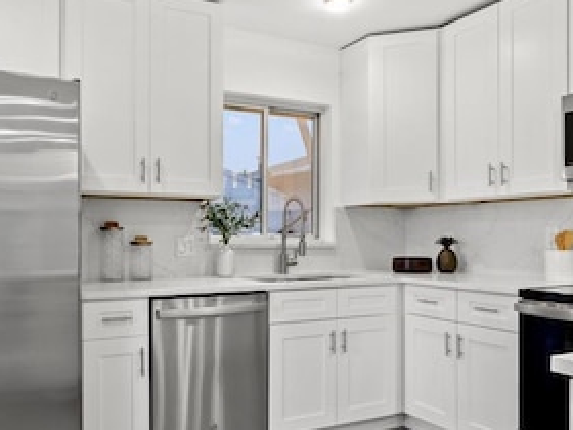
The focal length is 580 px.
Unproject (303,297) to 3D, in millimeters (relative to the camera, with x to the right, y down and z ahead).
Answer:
(87, 464, 3222)

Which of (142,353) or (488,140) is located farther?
(488,140)

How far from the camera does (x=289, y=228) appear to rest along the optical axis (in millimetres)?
4068

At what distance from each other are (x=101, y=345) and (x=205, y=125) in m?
1.35

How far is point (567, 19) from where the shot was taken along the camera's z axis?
9.90 ft

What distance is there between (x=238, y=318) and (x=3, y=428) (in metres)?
1.22

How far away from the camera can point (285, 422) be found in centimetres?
313

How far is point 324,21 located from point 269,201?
3.94ft

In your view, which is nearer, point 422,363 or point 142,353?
point 142,353

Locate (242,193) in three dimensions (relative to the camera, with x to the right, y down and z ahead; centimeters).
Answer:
(-31, -14, 394)

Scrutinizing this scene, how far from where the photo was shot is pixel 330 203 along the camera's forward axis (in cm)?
413

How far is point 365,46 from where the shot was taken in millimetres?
3950

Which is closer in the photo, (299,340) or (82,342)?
(82,342)

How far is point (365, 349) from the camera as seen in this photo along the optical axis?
11.2 feet

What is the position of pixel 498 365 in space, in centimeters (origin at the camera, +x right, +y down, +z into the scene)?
(105, 76, 296)

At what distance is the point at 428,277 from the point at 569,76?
132 cm

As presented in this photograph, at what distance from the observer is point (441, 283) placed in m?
3.27

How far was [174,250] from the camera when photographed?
353 centimetres

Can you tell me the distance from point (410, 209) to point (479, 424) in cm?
178

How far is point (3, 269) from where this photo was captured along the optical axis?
7.25ft

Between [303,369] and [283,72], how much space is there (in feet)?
6.50
